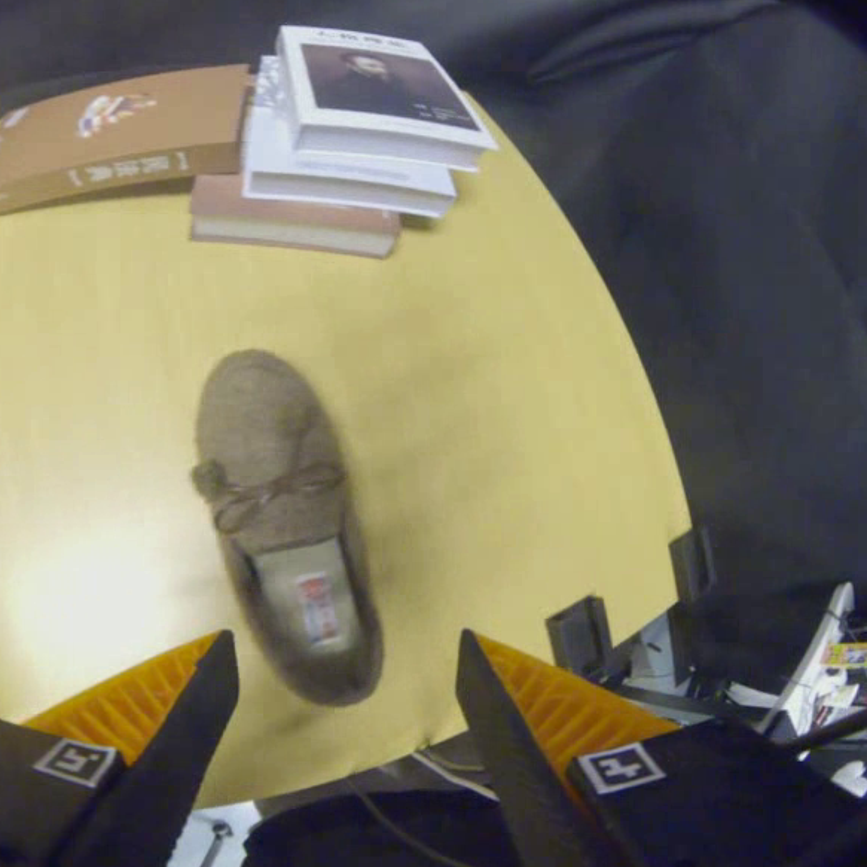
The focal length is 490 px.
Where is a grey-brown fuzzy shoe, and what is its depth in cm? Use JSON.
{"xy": [269, 475], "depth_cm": 23.9}
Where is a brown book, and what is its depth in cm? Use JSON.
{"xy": [235, 219], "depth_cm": 31.5}
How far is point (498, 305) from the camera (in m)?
0.409
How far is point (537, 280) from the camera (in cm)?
43.6
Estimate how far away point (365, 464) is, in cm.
33.5
